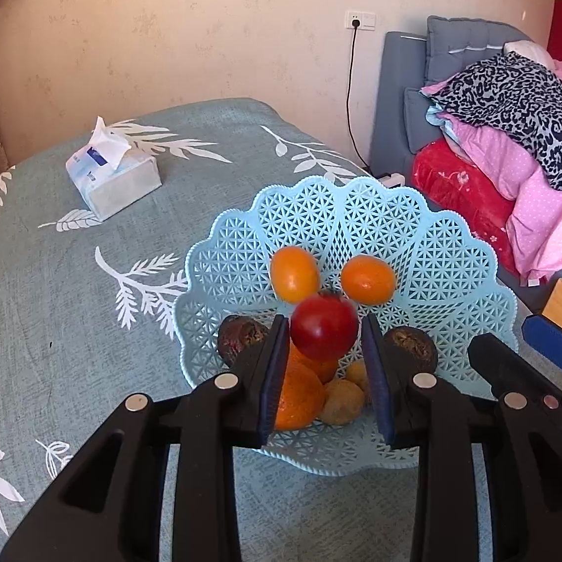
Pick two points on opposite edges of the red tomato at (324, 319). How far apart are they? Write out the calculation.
Actual size ≈ 2.9 cm
Opposite edges: (324, 291), (324, 360)
Size in pixels = 360 − 291 = 69 px
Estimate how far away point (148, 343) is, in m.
0.19
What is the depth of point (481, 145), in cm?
112.3
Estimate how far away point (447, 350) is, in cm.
18.9
